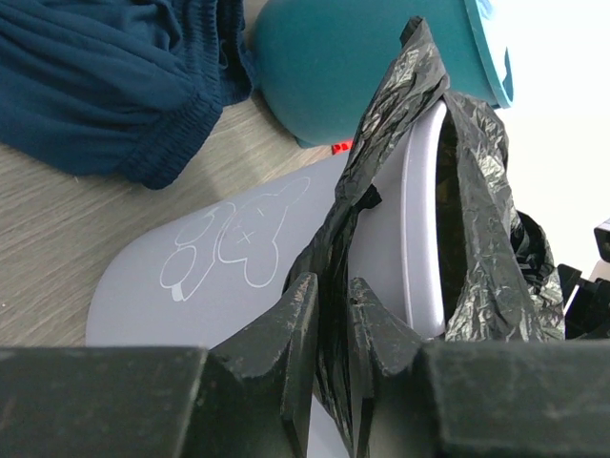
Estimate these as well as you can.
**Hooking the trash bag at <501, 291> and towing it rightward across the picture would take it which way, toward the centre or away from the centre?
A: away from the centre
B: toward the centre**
A

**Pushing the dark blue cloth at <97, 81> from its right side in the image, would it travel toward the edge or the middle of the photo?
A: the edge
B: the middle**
A

